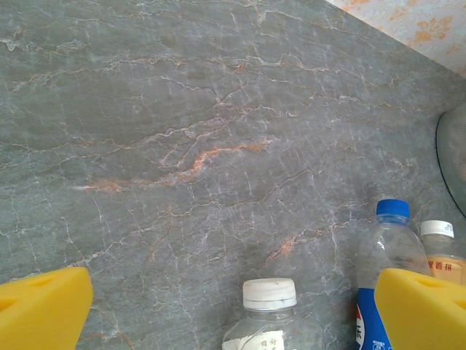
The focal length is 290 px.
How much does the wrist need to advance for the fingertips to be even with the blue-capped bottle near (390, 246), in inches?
5.6 in
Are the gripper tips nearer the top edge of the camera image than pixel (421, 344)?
yes
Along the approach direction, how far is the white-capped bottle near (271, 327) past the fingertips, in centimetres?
6.3 cm
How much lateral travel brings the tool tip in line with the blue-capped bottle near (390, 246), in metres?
right by 0.146 m
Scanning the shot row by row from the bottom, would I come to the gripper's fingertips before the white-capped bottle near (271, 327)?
no
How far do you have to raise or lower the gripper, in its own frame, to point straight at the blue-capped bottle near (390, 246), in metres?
down by 0.102 m
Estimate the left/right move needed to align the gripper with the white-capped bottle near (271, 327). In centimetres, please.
right by 2.7 cm
